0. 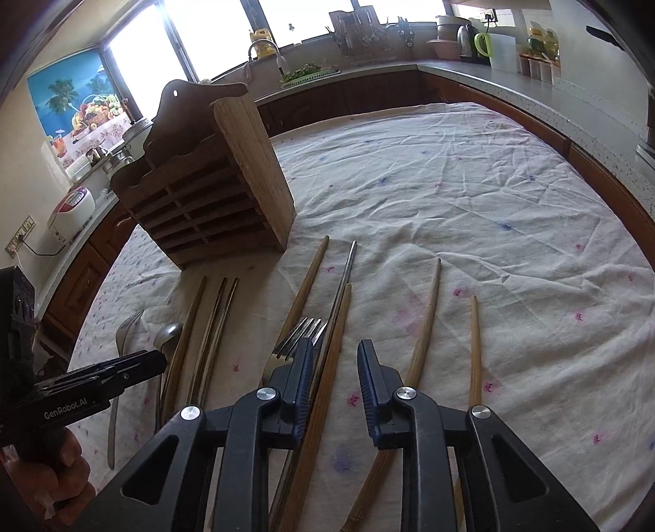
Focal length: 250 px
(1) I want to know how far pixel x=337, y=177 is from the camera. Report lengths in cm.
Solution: ~27.3 centimeters
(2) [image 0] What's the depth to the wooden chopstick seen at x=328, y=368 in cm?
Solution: ~13.9 centimeters
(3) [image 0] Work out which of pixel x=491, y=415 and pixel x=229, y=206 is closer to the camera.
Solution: pixel x=491, y=415
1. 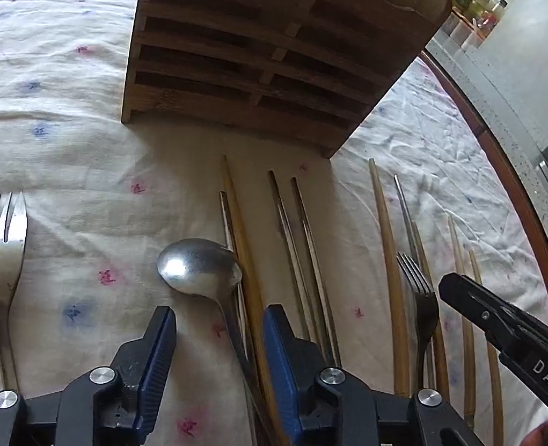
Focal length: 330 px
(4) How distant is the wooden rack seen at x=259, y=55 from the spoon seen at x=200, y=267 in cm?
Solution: ~10.3 centimeters
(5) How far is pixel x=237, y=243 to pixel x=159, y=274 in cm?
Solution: ~4.0 centimeters
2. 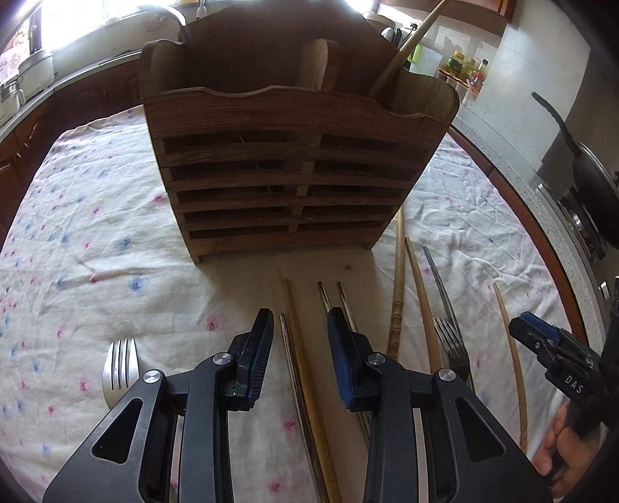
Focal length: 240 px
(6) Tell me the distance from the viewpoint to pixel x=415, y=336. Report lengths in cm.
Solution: ~15.0 centimeters
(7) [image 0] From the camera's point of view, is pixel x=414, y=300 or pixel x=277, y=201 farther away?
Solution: pixel x=277, y=201
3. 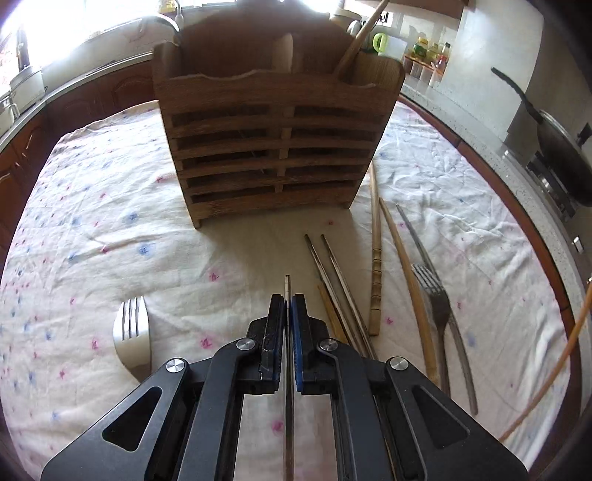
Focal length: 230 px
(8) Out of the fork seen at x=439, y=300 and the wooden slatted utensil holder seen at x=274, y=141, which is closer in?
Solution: the wooden slatted utensil holder
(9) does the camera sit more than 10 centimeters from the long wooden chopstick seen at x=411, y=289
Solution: yes
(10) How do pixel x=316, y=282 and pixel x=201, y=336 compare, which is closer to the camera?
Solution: pixel x=201, y=336
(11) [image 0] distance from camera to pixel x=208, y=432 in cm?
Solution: ~6.3 centimeters
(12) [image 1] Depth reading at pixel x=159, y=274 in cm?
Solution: ~12.8 centimeters
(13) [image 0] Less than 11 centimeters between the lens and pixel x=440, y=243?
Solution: no
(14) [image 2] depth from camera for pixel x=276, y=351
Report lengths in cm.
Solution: ~13.2 centimeters
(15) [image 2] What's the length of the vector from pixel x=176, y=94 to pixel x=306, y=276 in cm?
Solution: ~13.3 centimeters
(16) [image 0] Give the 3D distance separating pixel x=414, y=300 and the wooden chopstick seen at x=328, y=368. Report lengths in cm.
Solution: ~6.7 centimeters
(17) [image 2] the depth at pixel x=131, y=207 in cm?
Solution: ~17.0 centimeters
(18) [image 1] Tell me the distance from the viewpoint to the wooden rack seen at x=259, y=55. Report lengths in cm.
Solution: ~14.6 centimeters
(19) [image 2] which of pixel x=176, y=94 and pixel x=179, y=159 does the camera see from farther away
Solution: pixel x=179, y=159
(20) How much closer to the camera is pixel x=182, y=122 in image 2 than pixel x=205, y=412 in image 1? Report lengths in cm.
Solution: 3.4 centimeters
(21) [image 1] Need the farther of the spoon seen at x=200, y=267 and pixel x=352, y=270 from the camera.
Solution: pixel x=352, y=270
